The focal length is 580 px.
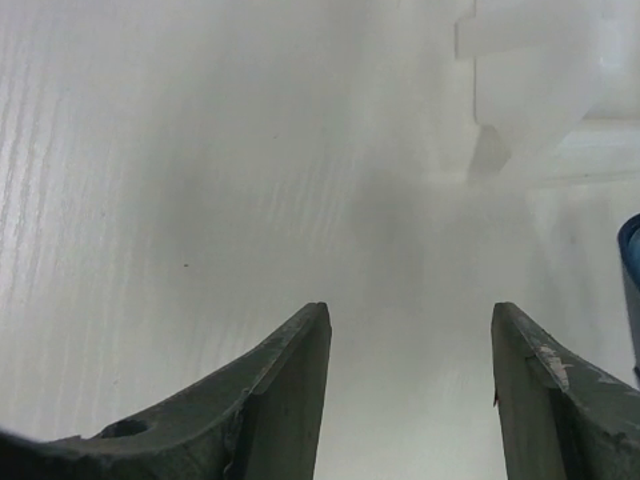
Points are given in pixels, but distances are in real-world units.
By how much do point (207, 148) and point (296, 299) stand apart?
62 millimetres

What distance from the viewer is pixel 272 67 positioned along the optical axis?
0.656 ft

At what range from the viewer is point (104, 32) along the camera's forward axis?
0.183 meters

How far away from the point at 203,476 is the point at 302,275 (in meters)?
0.153

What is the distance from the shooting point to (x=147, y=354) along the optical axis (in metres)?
0.204

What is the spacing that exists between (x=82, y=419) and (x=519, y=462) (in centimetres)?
15.0

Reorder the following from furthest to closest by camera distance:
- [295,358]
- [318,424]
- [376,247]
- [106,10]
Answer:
[376,247] → [106,10] → [318,424] → [295,358]

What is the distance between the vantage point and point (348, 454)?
9.29 inches

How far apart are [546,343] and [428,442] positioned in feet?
0.521

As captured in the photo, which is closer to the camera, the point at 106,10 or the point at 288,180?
the point at 106,10

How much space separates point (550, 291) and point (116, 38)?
0.201 metres

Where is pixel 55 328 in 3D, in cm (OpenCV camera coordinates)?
(-8.1, 2.8, 19.4)

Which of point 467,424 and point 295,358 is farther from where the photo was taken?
point 467,424

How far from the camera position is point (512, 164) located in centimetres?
23.8

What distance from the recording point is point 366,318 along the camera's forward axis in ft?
0.748

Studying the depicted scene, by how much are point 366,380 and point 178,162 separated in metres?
0.110

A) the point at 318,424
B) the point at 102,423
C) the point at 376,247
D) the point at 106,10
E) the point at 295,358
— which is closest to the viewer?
the point at 295,358

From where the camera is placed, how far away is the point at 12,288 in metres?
0.188

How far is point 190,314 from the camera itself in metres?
0.206

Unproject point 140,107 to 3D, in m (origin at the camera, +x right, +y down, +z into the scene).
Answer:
(-0.054, -0.041, 0.190)

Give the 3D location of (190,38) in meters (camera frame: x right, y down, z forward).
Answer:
(-0.040, -0.064, 0.191)

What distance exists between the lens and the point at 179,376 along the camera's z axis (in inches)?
8.22

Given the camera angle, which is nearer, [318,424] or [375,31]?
[318,424]
